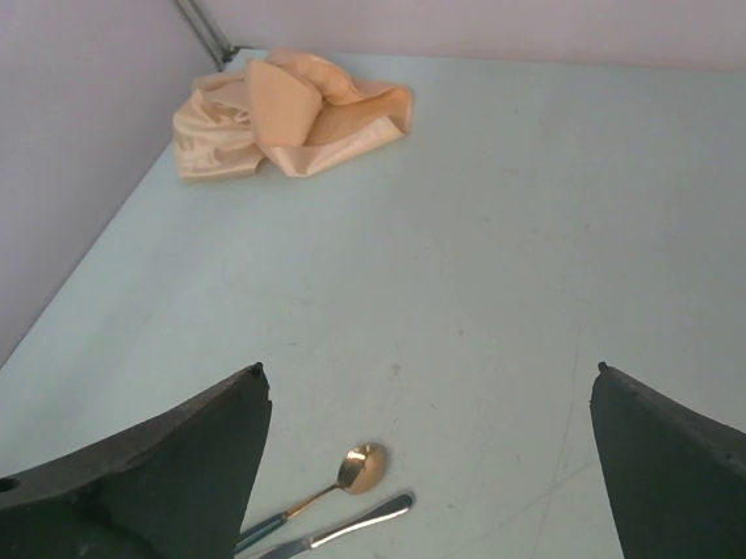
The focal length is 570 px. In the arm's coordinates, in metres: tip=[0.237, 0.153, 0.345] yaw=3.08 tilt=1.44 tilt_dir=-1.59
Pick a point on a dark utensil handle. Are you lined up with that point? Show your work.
Dark utensil handle: pixel (264, 528)
Going straight down, the gripper lands at: (554, 557)
Error right in the image ≈ -0.249 m
Error up in the image ≈ 0.032 m
Image right, in the arm's axes = (cos(yaw), sin(yaw)) = (cos(3.08), sin(3.08)) = (-0.998, 0.062)
Image up, in the arm's axes = (-sin(yaw), cos(yaw)) = (-0.062, -0.998)
Move = error right × image right + error up × image up = -0.249 × (-0.998, 0.062) + 0.032 × (-0.062, -0.998) = (0.247, -0.047) m
Target = tip + move = (0.237, 0.153) + (0.247, -0.047) = (0.484, 0.106) m
Length of the move = √(0.247² + (-0.047)²) = 0.251 m
Lined up (within 0.02 m)? 0.251 ≥ 0.02, so no
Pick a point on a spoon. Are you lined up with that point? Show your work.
Spoon: pixel (361, 471)
Going straight down, the gripper lands at: (554, 557)
Error right in the image ≈ -0.155 m
Error up in the image ≈ 0.072 m
Image right, in the arm's axes = (cos(yaw), sin(yaw)) = (cos(3.08), sin(3.08)) = (-0.998, 0.062)
Image up, in the arm's axes = (-sin(yaw), cos(yaw)) = (-0.062, -0.998)
Move = error right × image right + error up × image up = -0.155 × (-0.998, 0.062) + 0.072 × (-0.062, -0.998) = (0.150, -0.081) m
Target = tip + move = (0.237, 0.153) + (0.150, -0.081) = (0.387, 0.072) m
Length of the move = √(0.150² + (-0.081)²) = 0.170 m
Lined up (within 0.02 m)? 0.170 ≥ 0.02, so no
